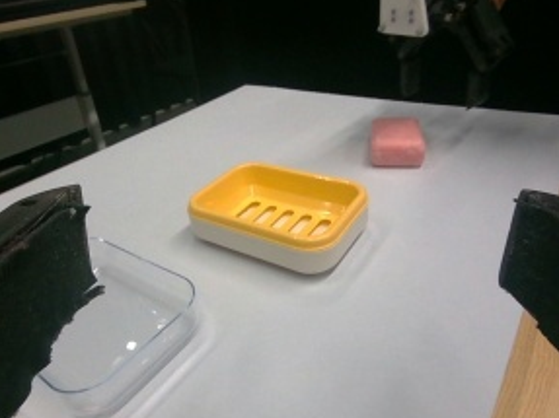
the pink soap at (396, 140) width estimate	0.051 meters.
